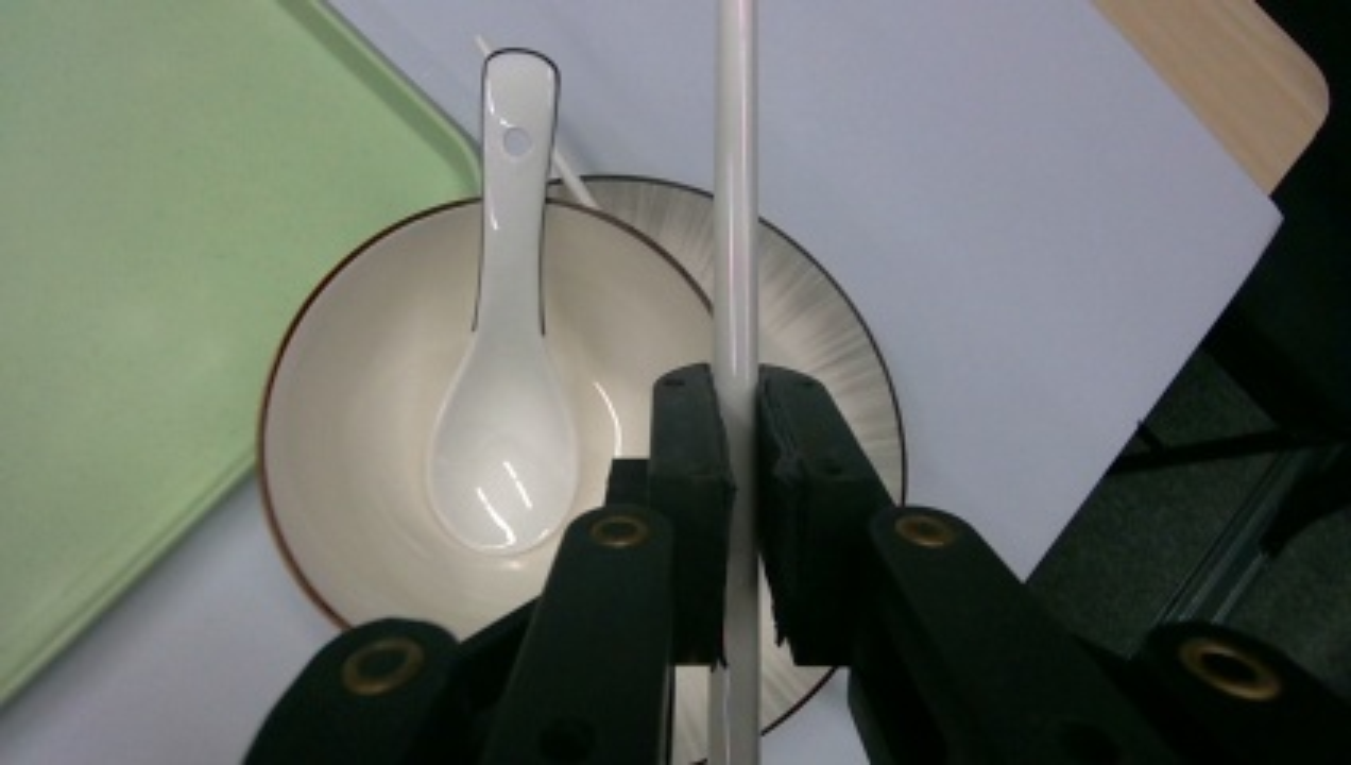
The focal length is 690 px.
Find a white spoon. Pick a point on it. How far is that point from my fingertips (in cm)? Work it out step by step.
Where the fingertips would meet: pixel (728, 435), depth ~ 11.2 cm
White spoon: pixel (501, 396), depth ~ 19.6 cm
Ahead = object depth - fingertip depth = 19.6 - 11.2 = 8.4 cm
Right of the fingertips ~ -5.7 cm
Down from the fingertips ~ -0.5 cm
Distance = sqrt(ahead**2 + right**2 + down**2) = sqrt(8.4**2 + (-5.7)**2 + (-0.5)**2) = 10.2 cm
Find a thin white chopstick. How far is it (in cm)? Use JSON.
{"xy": [734, 192], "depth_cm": 9.4}
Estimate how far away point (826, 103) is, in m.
0.268
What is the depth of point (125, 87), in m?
0.227
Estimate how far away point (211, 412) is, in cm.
21.8
